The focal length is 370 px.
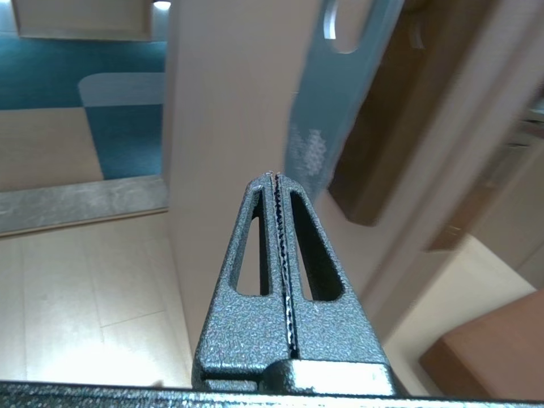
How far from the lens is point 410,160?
0.793ft

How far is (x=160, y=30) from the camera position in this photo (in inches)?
117.30

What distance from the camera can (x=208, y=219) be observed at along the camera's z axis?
746mm

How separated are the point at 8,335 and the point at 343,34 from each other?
47.00 inches

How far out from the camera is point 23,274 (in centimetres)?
111.7

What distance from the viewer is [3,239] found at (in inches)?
47.12

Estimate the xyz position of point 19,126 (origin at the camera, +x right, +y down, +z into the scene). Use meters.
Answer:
(-1.251, -0.384, 1.698)

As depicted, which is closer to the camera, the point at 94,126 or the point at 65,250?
the point at 65,250

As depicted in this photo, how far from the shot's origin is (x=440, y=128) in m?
0.224

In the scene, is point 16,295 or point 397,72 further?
point 16,295

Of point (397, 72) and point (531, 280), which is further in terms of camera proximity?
point (531, 280)

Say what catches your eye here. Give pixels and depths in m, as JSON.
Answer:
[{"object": "sign", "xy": [326, 107], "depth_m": 0.228}]

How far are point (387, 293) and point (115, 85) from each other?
235.2 centimetres

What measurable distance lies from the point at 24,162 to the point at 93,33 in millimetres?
1743

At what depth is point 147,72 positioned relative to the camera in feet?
8.044

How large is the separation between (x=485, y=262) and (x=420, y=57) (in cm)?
89.7

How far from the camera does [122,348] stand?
3.351 ft

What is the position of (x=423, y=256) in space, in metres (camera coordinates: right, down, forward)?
(0.104, 0.037, 0.264)
